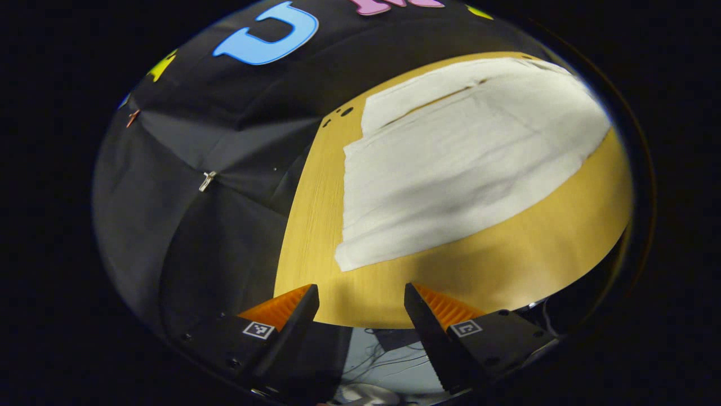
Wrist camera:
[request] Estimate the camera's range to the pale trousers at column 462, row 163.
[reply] About 190 mm.
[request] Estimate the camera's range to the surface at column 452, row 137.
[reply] About 219 mm.
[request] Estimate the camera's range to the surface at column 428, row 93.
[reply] About 324 mm.
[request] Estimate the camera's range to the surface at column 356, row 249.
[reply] About 217 mm.
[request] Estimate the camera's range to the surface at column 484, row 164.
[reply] About 168 mm.
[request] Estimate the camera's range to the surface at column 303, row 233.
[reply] About 329 mm.
